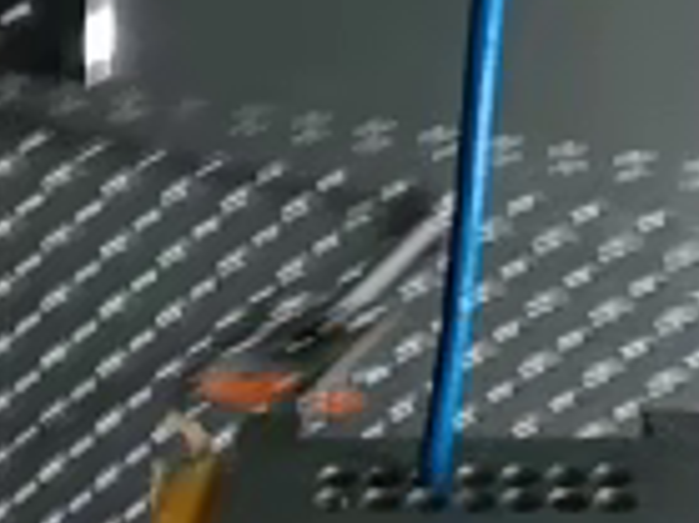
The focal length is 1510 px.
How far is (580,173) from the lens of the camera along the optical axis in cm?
44.8

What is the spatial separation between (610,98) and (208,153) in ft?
0.416

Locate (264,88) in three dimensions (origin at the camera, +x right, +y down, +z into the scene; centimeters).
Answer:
(-2.6, -5.3, 46.8)

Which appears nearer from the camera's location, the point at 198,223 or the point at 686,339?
the point at 686,339

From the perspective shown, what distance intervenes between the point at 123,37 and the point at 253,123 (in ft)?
0.159

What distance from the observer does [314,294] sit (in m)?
0.480

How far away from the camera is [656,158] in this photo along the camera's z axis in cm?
44.1

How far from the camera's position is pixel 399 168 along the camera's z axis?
0.463 m

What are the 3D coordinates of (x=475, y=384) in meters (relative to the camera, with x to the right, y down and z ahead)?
(0.040, 0.039, 0.474)

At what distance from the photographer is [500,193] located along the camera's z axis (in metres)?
0.456

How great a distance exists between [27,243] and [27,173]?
0.023m

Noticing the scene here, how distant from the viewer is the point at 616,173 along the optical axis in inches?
17.54

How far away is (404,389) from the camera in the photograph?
479 mm

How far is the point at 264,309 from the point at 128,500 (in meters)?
0.086

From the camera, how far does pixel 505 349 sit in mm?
468

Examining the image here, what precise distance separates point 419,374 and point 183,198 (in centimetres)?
9.3

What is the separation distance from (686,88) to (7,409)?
250mm

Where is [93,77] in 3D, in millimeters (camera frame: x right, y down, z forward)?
(-79, -57, 478)

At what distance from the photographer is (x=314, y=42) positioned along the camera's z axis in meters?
0.460
